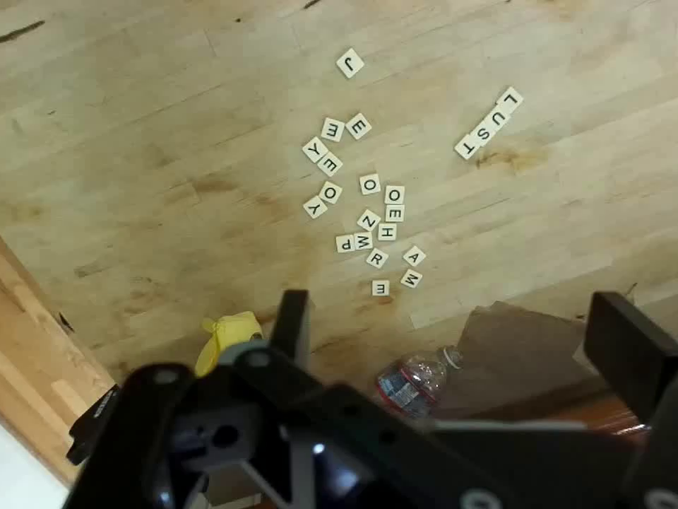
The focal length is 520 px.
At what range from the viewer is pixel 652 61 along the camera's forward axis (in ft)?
1.54

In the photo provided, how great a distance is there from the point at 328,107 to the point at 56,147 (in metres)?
0.26

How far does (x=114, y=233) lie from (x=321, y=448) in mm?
503

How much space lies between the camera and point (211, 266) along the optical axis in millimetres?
557

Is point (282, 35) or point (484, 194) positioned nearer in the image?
point (282, 35)

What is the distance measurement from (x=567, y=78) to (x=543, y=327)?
283 mm

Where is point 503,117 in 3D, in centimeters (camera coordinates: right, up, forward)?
(15.6, 12.9, 48.8)

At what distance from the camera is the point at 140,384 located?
0.10 m

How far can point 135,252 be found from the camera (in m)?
0.55

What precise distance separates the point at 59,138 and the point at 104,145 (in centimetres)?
4.0

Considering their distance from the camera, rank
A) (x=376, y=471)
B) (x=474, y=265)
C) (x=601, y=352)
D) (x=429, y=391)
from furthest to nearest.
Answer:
(x=429, y=391) > (x=474, y=265) > (x=601, y=352) > (x=376, y=471)

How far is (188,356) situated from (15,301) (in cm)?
138.0

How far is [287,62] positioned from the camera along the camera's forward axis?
1.513 ft

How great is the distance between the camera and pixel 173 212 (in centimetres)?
52.6

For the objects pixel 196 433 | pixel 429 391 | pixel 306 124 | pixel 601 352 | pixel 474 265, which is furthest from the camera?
pixel 429 391

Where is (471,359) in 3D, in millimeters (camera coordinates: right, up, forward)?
(161, -128, 627)

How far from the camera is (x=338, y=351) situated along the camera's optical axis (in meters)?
0.62

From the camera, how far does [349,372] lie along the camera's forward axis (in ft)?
2.07

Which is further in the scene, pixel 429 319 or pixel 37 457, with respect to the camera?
pixel 37 457

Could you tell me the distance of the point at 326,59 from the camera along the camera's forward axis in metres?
0.46

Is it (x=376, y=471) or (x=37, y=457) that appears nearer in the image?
(x=376, y=471)

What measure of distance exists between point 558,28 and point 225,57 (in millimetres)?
294

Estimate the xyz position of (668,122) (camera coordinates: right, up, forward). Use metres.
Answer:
(0.320, 0.128, 0.498)
